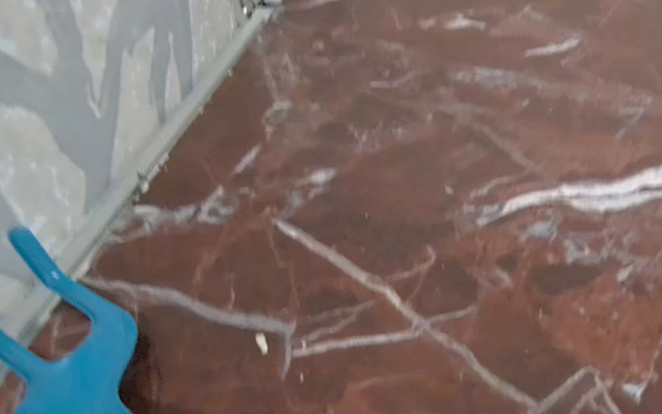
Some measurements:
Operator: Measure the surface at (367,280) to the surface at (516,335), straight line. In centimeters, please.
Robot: 6.5
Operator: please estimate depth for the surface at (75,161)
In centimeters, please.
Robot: 36.8
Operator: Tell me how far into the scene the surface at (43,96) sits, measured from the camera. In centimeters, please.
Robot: 34.7
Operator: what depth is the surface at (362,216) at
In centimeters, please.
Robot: 25.5
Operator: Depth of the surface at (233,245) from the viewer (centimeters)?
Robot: 25.9
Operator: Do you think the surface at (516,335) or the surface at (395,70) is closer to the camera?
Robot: surface at (516,335)
